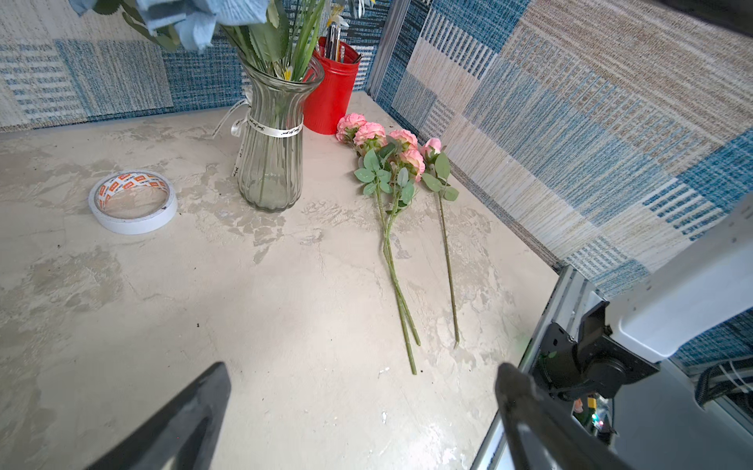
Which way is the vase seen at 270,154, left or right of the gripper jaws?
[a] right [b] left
b
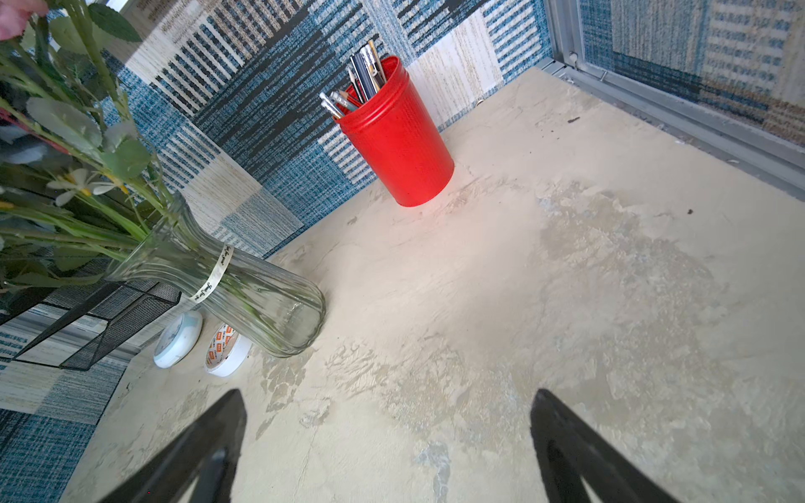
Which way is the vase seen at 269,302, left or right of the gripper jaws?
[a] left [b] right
a
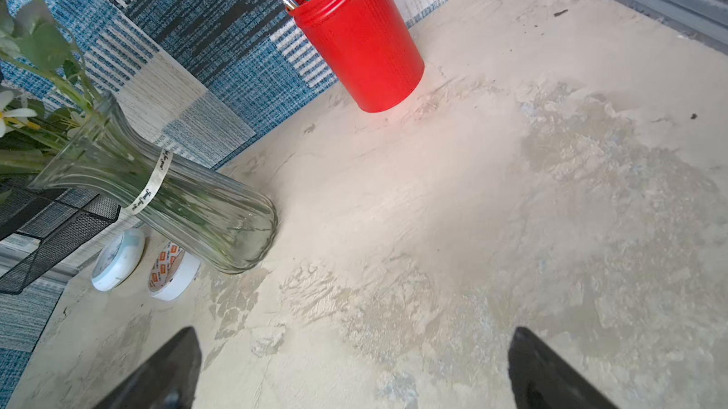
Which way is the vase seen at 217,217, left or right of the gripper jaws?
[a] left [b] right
a
